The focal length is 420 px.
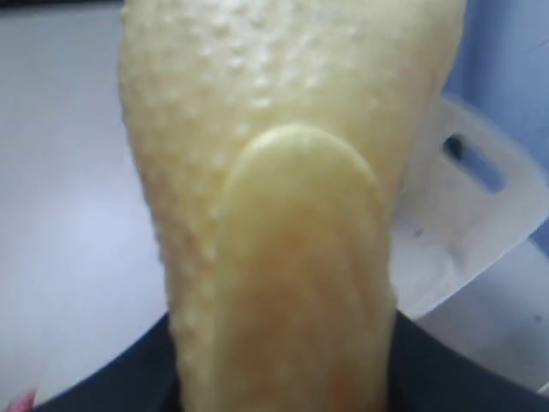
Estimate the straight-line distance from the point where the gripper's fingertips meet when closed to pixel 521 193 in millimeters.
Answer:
357

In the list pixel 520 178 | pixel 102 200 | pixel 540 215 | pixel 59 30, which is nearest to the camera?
pixel 540 215

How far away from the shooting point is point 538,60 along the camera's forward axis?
64.3cm

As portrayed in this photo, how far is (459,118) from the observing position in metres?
0.438

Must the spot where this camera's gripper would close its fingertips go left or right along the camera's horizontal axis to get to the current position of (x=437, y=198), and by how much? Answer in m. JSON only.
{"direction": "right", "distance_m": 0.188}

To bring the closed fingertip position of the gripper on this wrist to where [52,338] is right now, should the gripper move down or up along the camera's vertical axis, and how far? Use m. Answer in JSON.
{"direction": "down", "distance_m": 0.097}

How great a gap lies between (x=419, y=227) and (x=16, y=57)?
609 mm

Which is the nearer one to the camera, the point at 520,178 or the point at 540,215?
the point at 540,215

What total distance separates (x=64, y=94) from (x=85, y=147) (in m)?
0.110

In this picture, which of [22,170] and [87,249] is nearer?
[87,249]

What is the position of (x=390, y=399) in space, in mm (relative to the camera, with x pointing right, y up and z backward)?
(17, -30, -61)

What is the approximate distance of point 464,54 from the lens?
80.8 cm

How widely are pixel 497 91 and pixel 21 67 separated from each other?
0.753 meters

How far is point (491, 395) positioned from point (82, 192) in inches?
19.14

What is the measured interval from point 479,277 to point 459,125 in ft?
0.573

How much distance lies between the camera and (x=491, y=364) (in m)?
0.414

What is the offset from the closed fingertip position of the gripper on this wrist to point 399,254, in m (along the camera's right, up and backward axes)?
(0.141, -0.040, -0.358)

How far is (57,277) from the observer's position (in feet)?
1.343

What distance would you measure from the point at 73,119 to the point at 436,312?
49.4cm

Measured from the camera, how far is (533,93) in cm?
65.8

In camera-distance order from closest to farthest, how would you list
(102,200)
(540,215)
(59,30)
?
(540,215)
(102,200)
(59,30)

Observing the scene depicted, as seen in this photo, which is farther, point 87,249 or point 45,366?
point 87,249

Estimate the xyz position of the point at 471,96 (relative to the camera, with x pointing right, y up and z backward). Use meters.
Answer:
(0.370, 0.172, -0.797)

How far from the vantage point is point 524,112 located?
2.223 ft

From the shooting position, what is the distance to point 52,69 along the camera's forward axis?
0.615 metres

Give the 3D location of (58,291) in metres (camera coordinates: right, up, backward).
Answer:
(-0.201, -0.096, -0.401)

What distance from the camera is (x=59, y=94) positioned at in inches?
22.88
